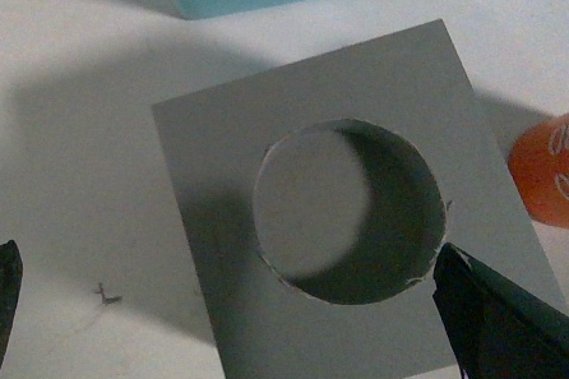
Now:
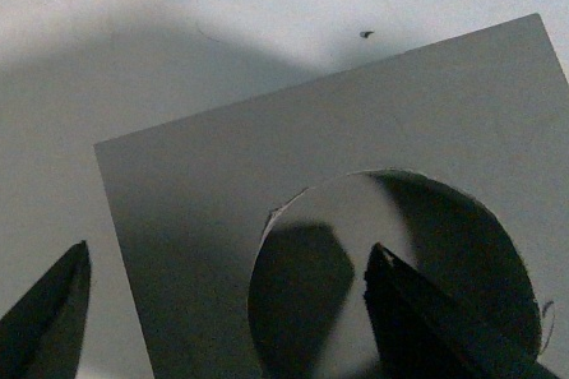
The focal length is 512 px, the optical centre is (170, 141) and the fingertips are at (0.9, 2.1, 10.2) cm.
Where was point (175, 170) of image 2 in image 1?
[203, 124]
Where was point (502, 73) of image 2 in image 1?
[417, 57]
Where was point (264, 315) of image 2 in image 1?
[266, 222]
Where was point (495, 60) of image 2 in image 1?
[412, 49]
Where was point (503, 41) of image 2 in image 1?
[417, 37]
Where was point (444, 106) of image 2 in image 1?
[379, 78]
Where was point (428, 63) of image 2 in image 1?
[367, 51]
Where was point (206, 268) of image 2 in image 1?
[225, 188]
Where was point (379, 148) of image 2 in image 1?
[336, 105]
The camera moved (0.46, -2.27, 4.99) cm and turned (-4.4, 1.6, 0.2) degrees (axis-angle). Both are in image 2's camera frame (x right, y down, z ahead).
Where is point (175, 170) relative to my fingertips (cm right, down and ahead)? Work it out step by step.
In image 1: (203, 124)
Lens distortion: small
Corrected for the turn = (203, 124) rotated by (4.4, -1.6, -0.2) degrees = (189, 84)
Disparity in y = 84 - 170 = -86 px
Pixels from centre = 84 - 141 = -57 px
Depth = (focal length * move down - pixels from centre * move ahead) / disparity = (512 * (-2.27) - (-57) * 4.99) / (-86) = (-1162.24 - (-284.43)) / (-86) = -877.81 / (-86) = 10.2 cm
Right of the camera = (x - centre x) * depth / focal length = (175 - 170) * 10.2 / 512 = 0.1 cm
Down from the camera = (y - centre y) * depth / focal length = (170 - 141) * 10.2 / 512 = 0.6 cm
Offset = (right, down, depth) - fingertips = (0.1, 0.6, 10.2) - (0.9, 2.1, 10.2) = (-0.8, -1.5, 0.0) cm
Would the fingertips close on that exact spot? maybe
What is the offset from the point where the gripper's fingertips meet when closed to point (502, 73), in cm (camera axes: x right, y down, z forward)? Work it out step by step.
In image 1: (417, 57)
Lens distortion: small
Corrected for the turn = (417, 57) rotated by (4.4, -1.6, -0.2) degrees = (403, 17)
Disparity in x = 403 - 502 = -99 px
Pixels from centre = 403 - 170 = 233 px
Depth = (focal length * move right - pixels from centre * move ahead) / disparity = (512 * 0.46 - 233 * 4.99) / (-99) = (235.52 - 1162.67) / (-99) = -927.15 / (-99) = 9.4 cm
Right of the camera = (x - centre x) * depth / focal length = (502 - 170) * 9.4 / 512 = 6.1 cm
Down from the camera = (y - centre y) * depth / focal length = (73 - 141) * 9.4 / 512 = -1.2 cm
Offset = (right, down, depth) - fingertips = (6.1, -1.2, 9.4) - (0.9, 2.1, 10.2) = (5.2, -3.3, -0.8) cm
Would the fingertips close on that exact spot? no
